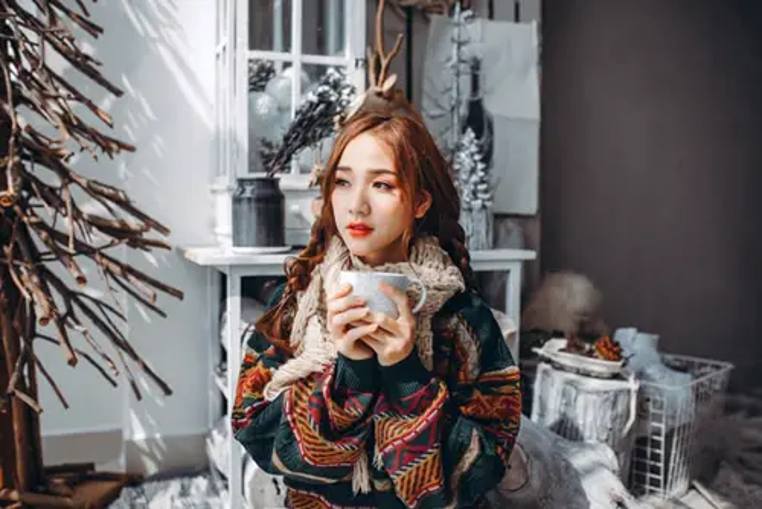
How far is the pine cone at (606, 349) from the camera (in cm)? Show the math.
Edge pixels: (593, 348), (621, 348)
Real span ≈ 8.9 cm
Span in pixels = 621 - 593 = 28 px
Focal length ≈ 720 px
Depth = focal length * real span / span in pixels = 720 * 8.9 / 28 = 228.9 cm
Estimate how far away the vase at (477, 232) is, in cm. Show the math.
Edge pixels: (475, 208), (475, 250)
Real span ≈ 13.6 cm
Span in pixels = 250 - 208 = 42 px
Depth = focal length * real span / span in pixels = 720 * 13.6 / 42 = 233.1 cm
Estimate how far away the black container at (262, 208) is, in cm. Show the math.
Edge pixels: (259, 176), (259, 248)
Real span ≈ 19.5 cm
Span in pixels = 248 - 176 = 72 px
Depth = focal length * real span / span in pixels = 720 * 19.5 / 72 = 195.0 cm
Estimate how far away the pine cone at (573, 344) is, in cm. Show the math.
Edge pixels: (564, 348), (585, 348)
Real span ≈ 6.9 cm
Span in pixels = 585 - 564 = 21 px
Depth = focal length * real span / span in pixels = 720 * 6.9 / 21 = 236.6 cm
